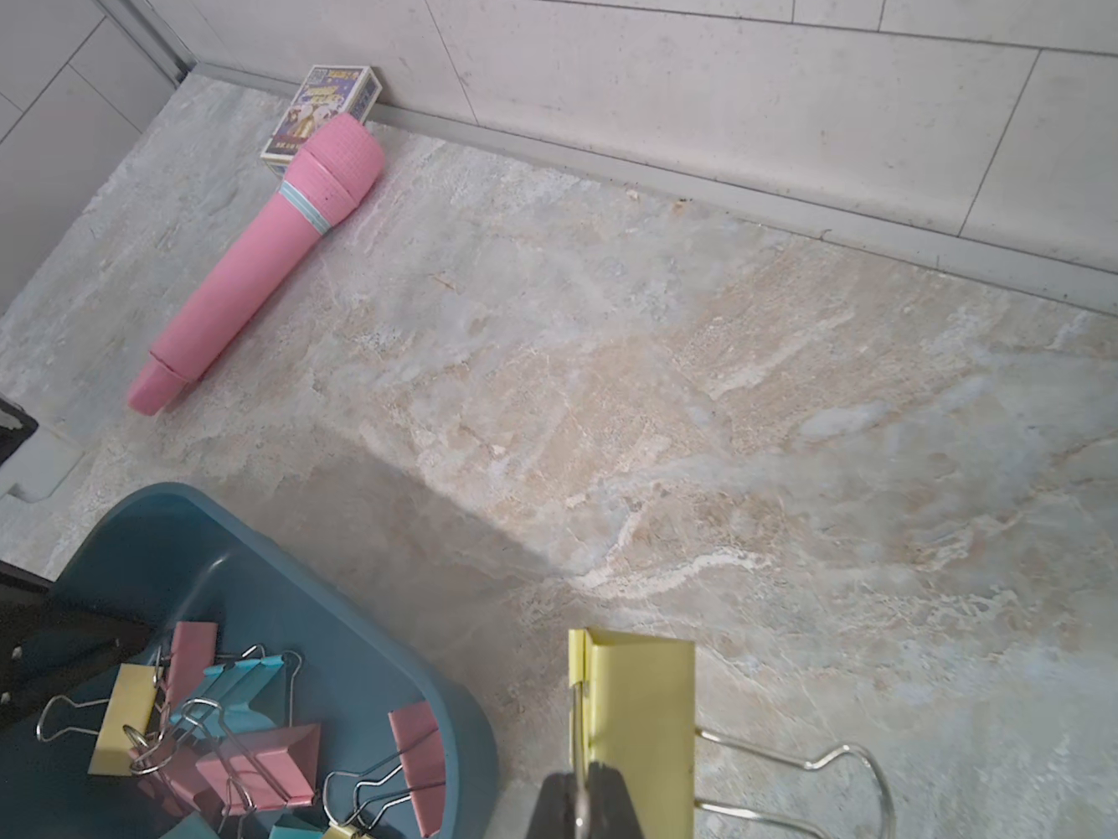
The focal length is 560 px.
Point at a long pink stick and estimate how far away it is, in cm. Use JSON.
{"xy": [332, 173], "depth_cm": 38.5}
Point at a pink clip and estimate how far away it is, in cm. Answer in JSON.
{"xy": [276, 748], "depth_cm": 26.9}
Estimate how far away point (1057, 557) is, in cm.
22.3
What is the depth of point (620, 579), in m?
0.27
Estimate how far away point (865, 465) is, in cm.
25.6
